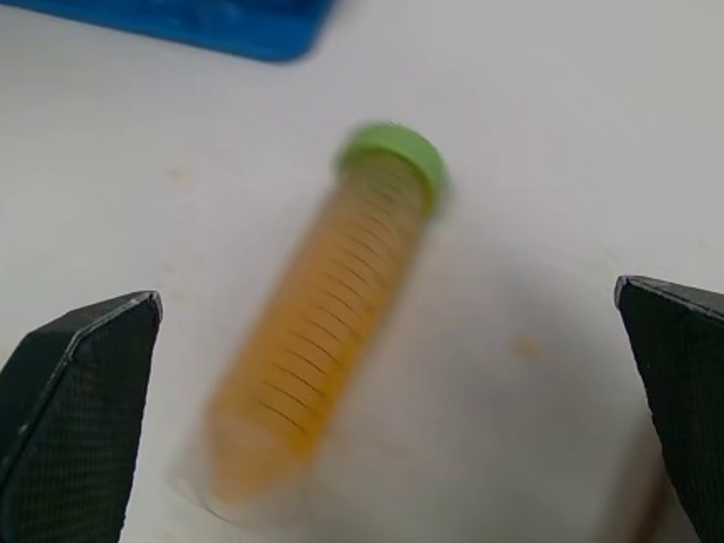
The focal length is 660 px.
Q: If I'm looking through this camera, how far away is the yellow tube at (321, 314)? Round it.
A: Roughly 17 centimetres from the viewpoint.
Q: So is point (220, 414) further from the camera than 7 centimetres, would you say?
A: yes
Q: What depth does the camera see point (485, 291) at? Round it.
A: Roughly 20 centimetres from the viewpoint.
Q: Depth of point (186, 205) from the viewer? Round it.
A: Roughly 21 centimetres from the viewpoint.
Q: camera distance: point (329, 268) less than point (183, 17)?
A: yes
